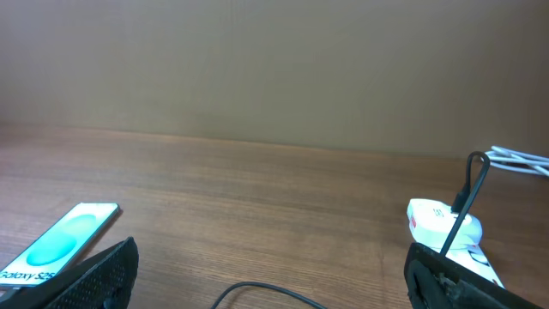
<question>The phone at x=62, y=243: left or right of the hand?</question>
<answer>left</answer>
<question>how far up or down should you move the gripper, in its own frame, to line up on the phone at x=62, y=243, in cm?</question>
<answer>17.2 down</answer>
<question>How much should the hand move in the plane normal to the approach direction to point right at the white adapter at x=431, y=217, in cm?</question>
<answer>18.2 right, then 12.7 down</answer>
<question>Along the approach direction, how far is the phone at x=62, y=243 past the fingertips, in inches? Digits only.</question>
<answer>7.5</answer>
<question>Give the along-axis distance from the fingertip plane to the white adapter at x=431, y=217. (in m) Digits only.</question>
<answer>0.187</answer>
